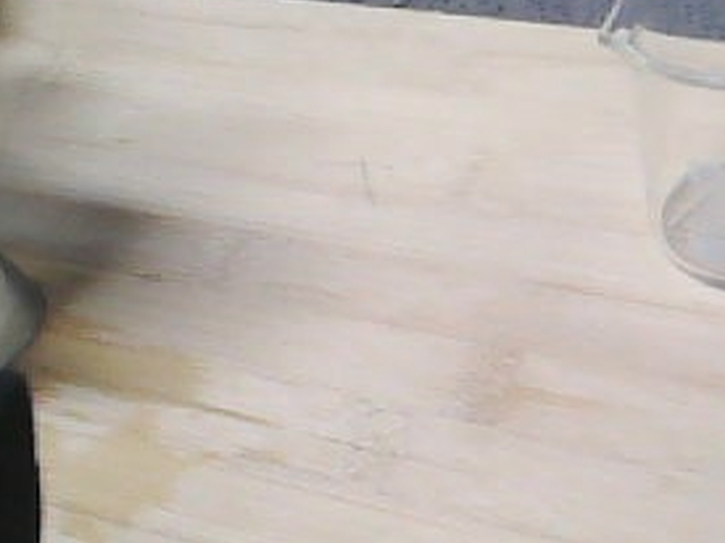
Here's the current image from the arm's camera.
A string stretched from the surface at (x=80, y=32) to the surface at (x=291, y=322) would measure 15.4cm.
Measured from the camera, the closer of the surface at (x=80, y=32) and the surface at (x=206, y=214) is the surface at (x=206, y=214).
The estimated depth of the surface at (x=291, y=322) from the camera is 29.6cm.
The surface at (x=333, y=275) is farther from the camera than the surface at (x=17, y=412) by 19.4cm.
